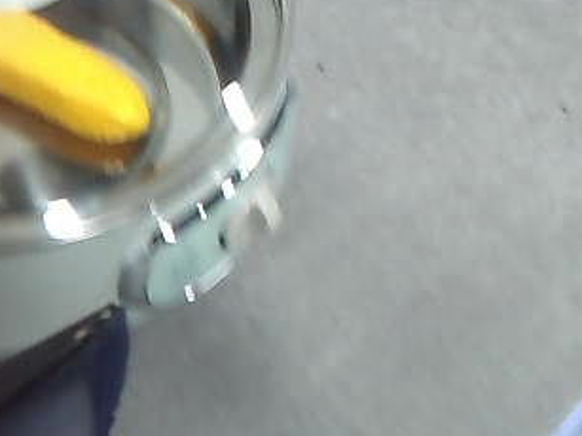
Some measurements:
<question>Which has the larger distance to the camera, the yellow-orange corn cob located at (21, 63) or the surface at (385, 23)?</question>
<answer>surface at (385, 23)</answer>
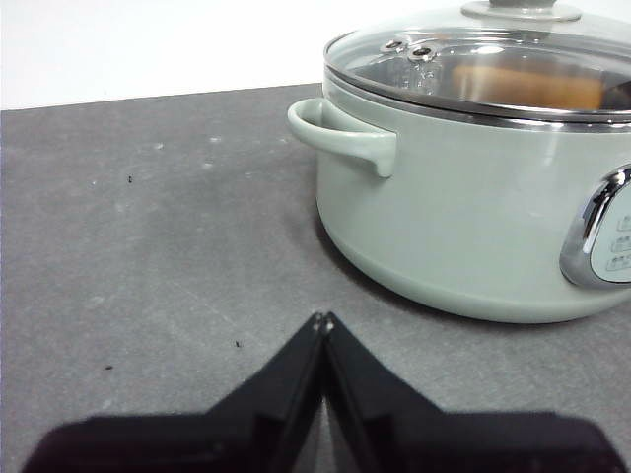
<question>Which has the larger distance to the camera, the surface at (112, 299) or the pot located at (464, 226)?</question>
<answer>surface at (112, 299)</answer>
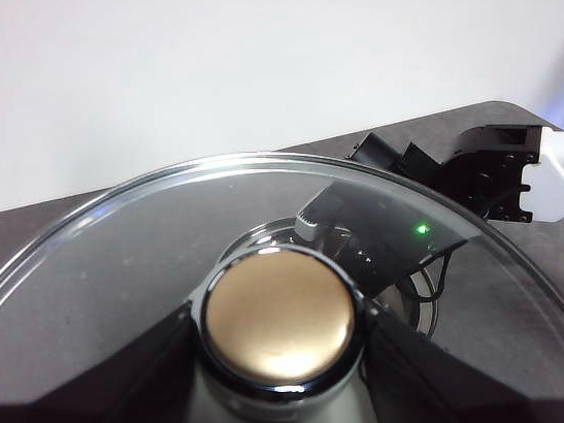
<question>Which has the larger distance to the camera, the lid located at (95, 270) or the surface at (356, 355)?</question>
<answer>lid located at (95, 270)</answer>
